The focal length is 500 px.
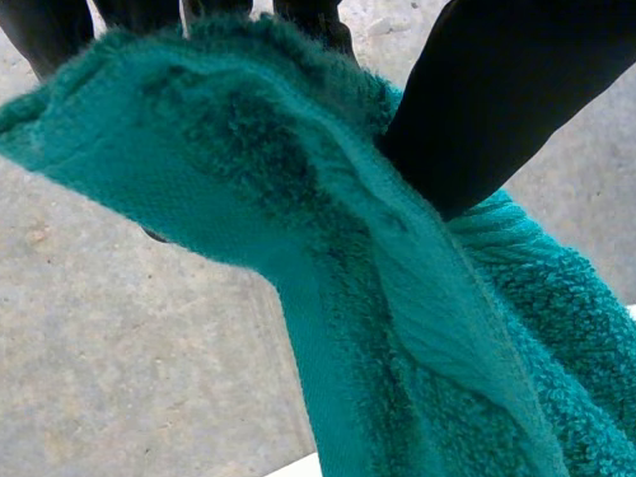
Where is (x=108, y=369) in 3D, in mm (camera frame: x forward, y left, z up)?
(620, 267, -167)

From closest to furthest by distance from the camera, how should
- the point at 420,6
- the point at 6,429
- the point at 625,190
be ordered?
1. the point at 6,429
2. the point at 420,6
3. the point at 625,190

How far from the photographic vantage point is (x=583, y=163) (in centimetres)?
91.3

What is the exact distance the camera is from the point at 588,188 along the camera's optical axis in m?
0.92

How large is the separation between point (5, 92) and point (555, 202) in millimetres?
855

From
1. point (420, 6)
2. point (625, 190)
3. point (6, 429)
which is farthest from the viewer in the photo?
point (625, 190)

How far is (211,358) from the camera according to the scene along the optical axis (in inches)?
26.10

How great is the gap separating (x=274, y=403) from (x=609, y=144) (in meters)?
0.76

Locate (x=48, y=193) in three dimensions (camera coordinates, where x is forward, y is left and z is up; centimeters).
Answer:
(59.2, 33.0, 5.5)

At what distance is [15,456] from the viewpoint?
0.58 metres

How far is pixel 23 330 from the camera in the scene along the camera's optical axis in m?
0.58

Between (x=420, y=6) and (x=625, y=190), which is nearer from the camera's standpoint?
(x=420, y=6)

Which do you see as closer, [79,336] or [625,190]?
[79,336]

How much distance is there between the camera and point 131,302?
0.63 meters

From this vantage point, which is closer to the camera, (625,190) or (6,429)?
(6,429)

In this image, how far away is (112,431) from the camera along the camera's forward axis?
24.47 inches

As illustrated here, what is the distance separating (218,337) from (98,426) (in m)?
0.19

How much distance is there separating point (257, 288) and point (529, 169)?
1.696ft

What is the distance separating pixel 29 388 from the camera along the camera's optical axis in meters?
0.59

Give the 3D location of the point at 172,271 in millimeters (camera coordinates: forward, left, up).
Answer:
(644, 191, -43)

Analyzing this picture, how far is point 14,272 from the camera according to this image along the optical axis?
0.58 m

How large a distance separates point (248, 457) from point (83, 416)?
0.744 feet

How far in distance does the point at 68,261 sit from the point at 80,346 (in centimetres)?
10.9
